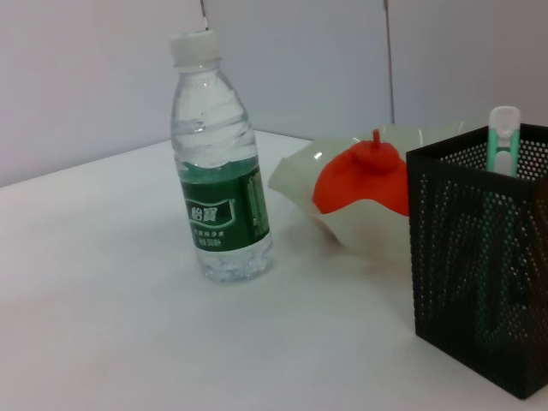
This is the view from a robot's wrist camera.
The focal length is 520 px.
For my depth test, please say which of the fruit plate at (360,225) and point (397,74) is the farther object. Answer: point (397,74)
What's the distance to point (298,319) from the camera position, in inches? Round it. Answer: 13
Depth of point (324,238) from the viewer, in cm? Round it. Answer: 44
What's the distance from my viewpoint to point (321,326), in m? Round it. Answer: 0.33
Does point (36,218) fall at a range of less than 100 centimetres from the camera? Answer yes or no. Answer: yes
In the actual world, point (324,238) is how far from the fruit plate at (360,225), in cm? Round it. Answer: 9
